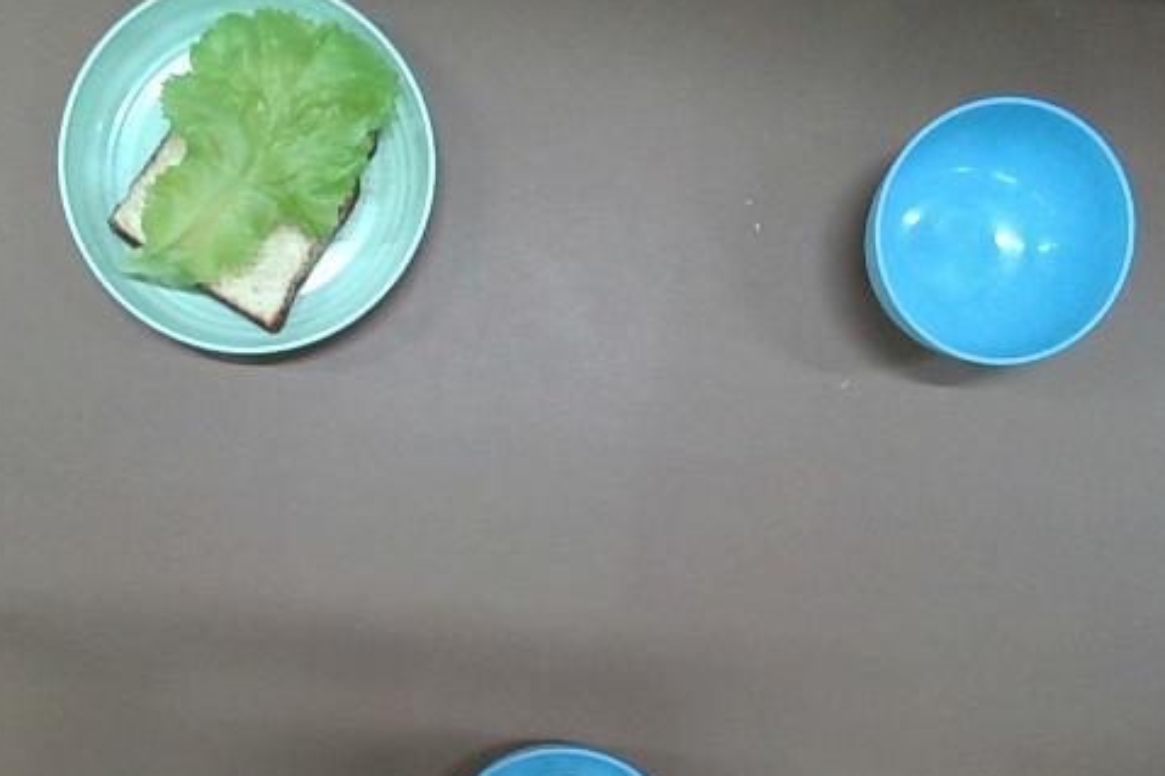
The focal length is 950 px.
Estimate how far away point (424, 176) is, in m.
0.496
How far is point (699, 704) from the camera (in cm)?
53.9
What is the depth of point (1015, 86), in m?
0.513
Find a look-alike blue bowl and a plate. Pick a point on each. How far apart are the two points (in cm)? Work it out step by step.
Look-alike blue bowl: pixel (1000, 217), depth ≈ 50.8 cm
Plate: pixel (115, 125), depth ≈ 49.8 cm
Gap across the image ≈ 47.9 cm
Depth gap = 50.8 - 49.8 = 1.0 cm
Distance = √(gap across the image² + depth gap²) = √(47.9² + 1.0²) = 47.9 cm
